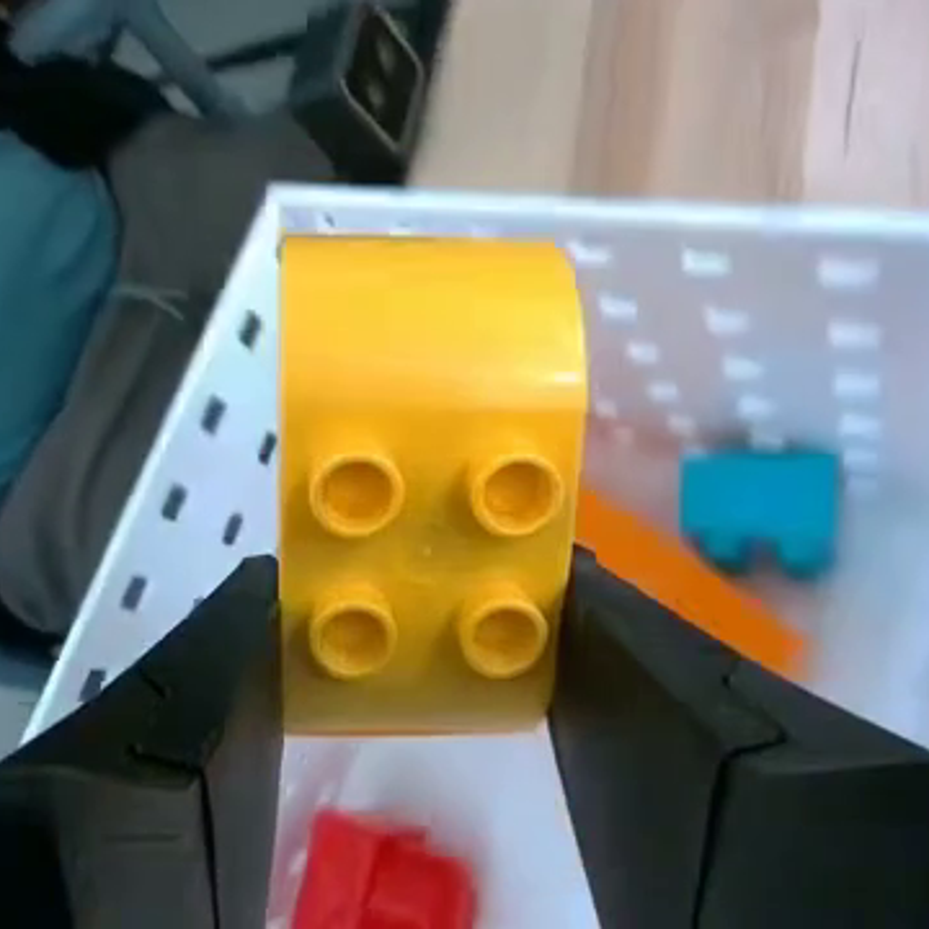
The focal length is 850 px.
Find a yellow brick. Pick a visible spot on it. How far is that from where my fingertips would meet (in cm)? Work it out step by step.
Where the fingertips would meet: pixel (425, 602), depth ≈ 10.9 cm
Yellow brick: pixel (432, 323), depth ≈ 8.3 cm
Forward = object depth - fingertip depth = 8.3 - 10.9 = -2.6 cm
Right of the fingertips ≈ -0.2 cm
Down from the fingertips ≈ -3.2 cm
Straight-line distance = √(forward² + right² + down²) = √((-2.6)² + (-0.2)² + (-3.2)²) = 4.1 cm
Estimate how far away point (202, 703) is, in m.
0.07
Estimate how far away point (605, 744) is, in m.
0.08
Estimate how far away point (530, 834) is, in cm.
22.1
